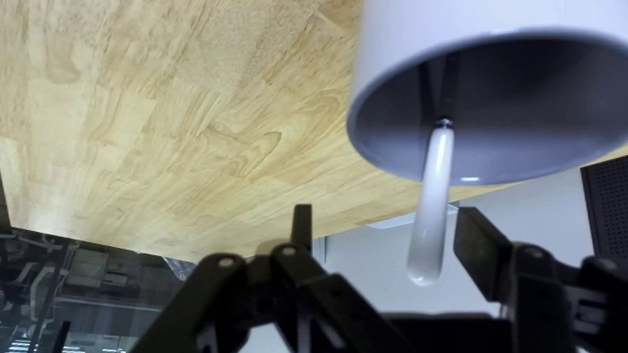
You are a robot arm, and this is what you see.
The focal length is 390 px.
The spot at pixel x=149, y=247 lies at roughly 40.3 in from the camera.
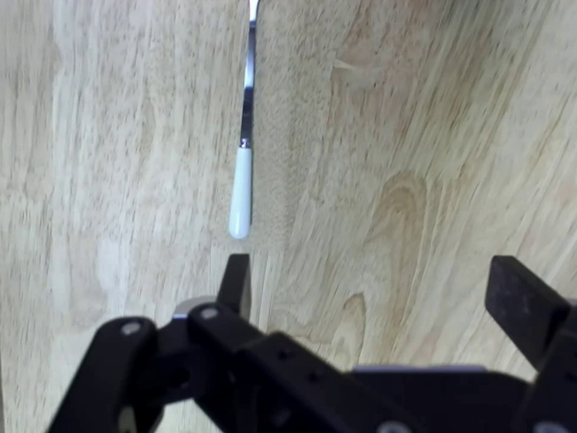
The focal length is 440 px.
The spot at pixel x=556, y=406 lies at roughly 2.9 in from the camera.
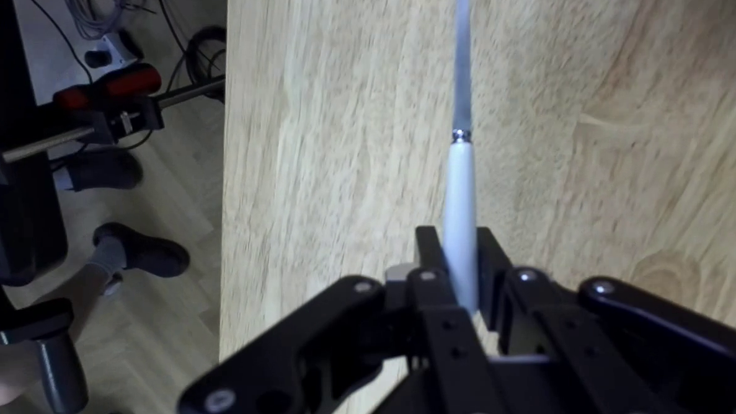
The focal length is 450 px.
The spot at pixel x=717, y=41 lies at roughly 7.3 in from the camera.
